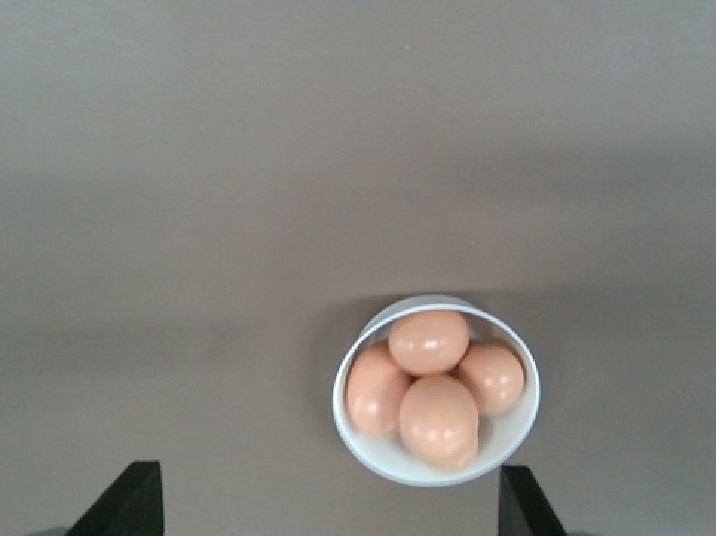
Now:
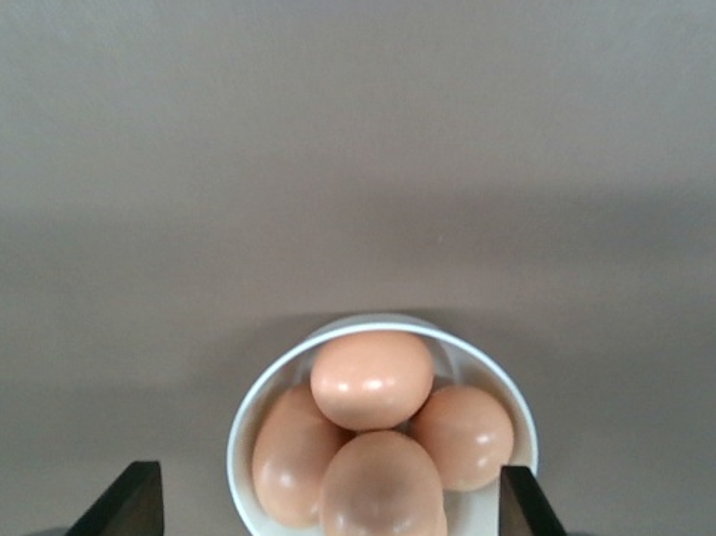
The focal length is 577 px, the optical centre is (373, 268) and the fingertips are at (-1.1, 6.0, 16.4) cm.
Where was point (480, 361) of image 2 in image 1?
[502, 328]
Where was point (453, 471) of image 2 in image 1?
[484, 400]
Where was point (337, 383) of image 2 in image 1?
[406, 345]
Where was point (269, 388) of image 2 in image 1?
[358, 347]
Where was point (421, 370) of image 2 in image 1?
[461, 334]
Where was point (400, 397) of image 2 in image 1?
[448, 352]
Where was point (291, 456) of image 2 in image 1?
[376, 392]
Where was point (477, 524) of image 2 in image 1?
[497, 438]
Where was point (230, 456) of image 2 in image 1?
[337, 392]
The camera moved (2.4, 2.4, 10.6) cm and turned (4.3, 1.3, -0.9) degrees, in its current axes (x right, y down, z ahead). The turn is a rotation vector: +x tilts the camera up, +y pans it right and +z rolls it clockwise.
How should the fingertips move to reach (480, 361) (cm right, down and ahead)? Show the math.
In image 1: (502, 328)
Lens distortion: small, but the point shifts too little to triangulate reliably
Estimated depth ≈ 22.5 cm
Right of the camera = (x - centre x) × depth / focal length = (480 - 373) × 22.5 / 577 = 4.2 cm
Down from the camera = (y - centre y) × depth / focal length = (361 - 268) × 22.5 / 577 = 3.6 cm
Offset = (right, down, depth) - fingertips = (4.2, 3.6, 22.5) - (-1.1, 6.0, 16.4) = (5.3, -2.4, 6.1) cm
Between the fingers? no
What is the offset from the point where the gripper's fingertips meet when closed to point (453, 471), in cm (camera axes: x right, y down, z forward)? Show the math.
In image 1: (484, 400)
Lens distortion: small, but the point shifts too little to triangulate reliably
Estimated depth ≈ 22.3 cm
Right of the camera = (x - centre x) × depth / focal length = (453 - 373) × 22.3 / 577 = 3.1 cm
Down from the camera = (y - centre y) × depth / focal length = (471 - 268) × 22.3 / 577 = 7.8 cm
Offset = (right, down, depth) - fingertips = (3.1, 7.8, 22.3) - (-1.1, 6.0, 16.4) = (4.2, 1.8, 5.9) cm
Between the fingers? no
